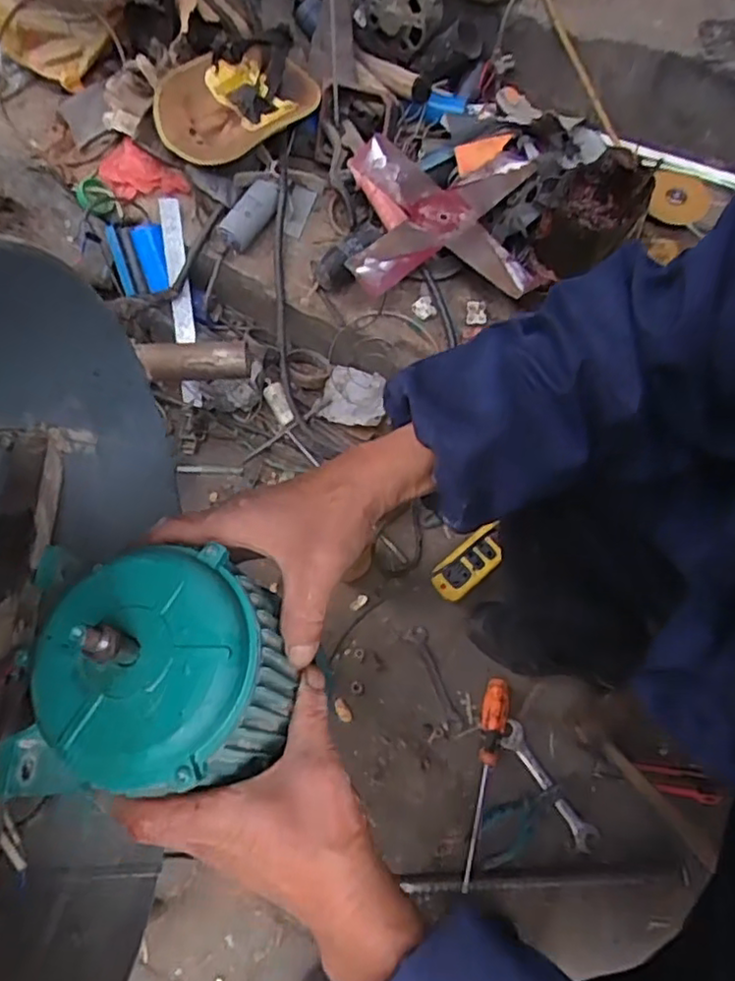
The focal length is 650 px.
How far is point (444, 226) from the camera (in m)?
0.885
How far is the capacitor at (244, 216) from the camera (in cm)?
97.7
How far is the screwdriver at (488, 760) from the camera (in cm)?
83.5
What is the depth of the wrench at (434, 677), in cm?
90.3
